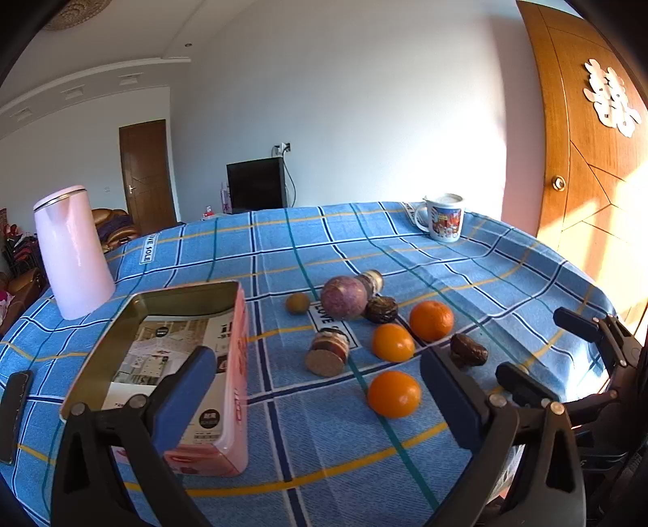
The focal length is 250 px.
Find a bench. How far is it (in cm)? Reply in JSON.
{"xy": [506, 260], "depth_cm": 37.8}
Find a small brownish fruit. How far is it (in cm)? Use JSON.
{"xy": [298, 303], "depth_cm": 28.1}
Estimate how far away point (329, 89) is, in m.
1.249
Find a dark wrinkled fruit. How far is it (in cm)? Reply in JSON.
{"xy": [469, 350], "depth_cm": 18.2}
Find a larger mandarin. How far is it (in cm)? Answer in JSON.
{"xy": [431, 320], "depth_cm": 21.9}
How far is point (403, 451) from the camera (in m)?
0.131
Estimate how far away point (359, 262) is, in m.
0.409
